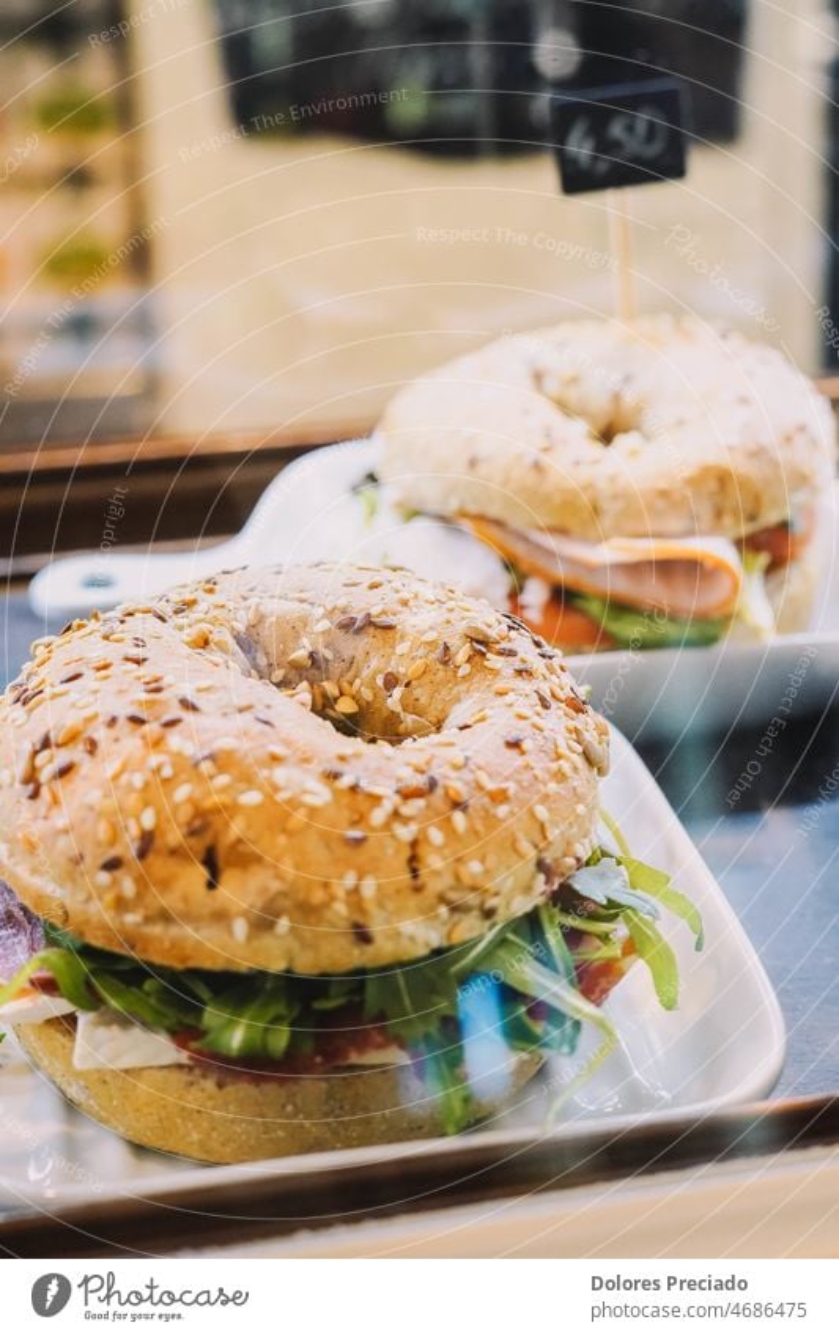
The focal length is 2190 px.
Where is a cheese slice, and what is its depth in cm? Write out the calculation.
Position in the image: (158, 1048)
Edge pixels: (76, 1042), (406, 1061)
Apparent span = √((406 - 76)² + (1061 - 1042)²) = 331 px
Real span ≈ 6.3 cm
Distance from the camera = focal length × real span / apparent span = 2190 × 6.3 / 331 = 41.7 cm
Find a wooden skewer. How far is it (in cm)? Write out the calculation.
Position in the image: (622, 252)
Edge pixels: (617, 189), (627, 323)
Apparent span = √((627 - 617)² + (323 - 189)²) = 134 px
Real span ≈ 3.4 cm
Distance from the camera = focal length × real span / apparent span = 2190 × 3.4 / 134 = 55.6 cm
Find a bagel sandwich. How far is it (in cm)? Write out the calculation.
Position in the image: (625, 479)
Edge pixels: (383, 419), (817, 523)
Apparent span = √((817 - 383)² + (523 - 419)²) = 446 px
Real span ≈ 11.8 cm
Distance from the camera = focal length × real span / apparent span = 2190 × 11.8 / 446 = 57.9 cm
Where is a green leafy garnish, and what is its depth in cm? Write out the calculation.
Position in the image: (647, 625)
Edge pixels: (569, 601), (720, 638)
Apparent span = √((720 - 569)² + (638 - 601)²) = 155 px
Real span ≈ 4.0 cm
Distance from the camera = focal length × real span / apparent span = 2190 × 4.0 / 155 = 56.5 cm
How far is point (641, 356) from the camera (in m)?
0.60
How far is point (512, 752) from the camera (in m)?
0.42
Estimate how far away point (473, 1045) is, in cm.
41.8
